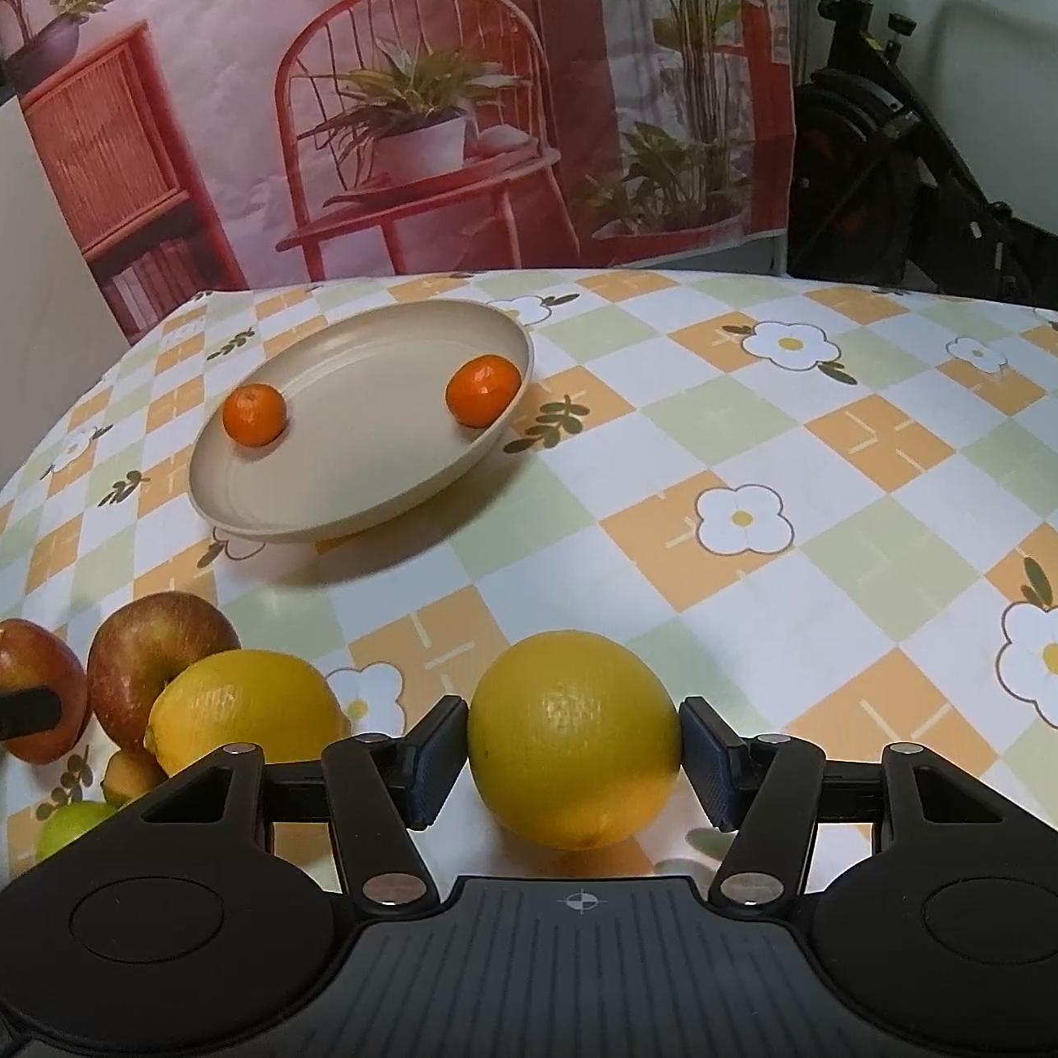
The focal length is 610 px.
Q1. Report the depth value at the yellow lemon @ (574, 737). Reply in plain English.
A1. Seen from the camera, the yellow lemon @ (574, 737) lies at a depth of 11.6 cm.

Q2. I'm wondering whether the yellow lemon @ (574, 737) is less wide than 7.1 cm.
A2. Yes

